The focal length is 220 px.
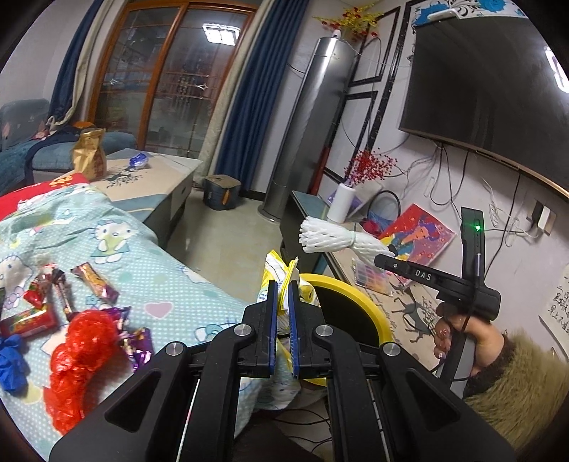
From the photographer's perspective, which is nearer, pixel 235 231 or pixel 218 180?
pixel 235 231

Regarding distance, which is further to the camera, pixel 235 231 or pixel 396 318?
pixel 235 231

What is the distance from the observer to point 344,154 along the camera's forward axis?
1632mm

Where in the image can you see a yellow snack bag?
[285, 274]

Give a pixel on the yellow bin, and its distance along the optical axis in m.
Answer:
(359,299), 0.458 m

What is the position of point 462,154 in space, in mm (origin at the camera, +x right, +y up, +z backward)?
(729, 323, -619)

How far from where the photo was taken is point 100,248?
250 millimetres

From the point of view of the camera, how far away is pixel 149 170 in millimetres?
1028

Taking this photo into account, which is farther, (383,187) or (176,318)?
(383,187)

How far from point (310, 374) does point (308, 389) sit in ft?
1.226

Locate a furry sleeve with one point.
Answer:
(516,384)

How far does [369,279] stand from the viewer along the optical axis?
648 mm

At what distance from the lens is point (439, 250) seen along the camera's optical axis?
2.209 feet

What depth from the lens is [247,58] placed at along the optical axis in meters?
1.476

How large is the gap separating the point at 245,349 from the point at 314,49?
6.971 feet

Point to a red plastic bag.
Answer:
(78, 352)

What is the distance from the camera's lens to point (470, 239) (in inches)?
6.33

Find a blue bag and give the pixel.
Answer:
[11,363]

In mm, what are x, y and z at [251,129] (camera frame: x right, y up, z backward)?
(-290, 952, -1827)

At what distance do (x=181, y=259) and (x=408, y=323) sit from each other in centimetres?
112.4

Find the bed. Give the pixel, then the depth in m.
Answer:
(171, 284), 0.259 m

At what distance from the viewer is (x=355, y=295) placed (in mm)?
465

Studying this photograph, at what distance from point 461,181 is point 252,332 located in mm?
943
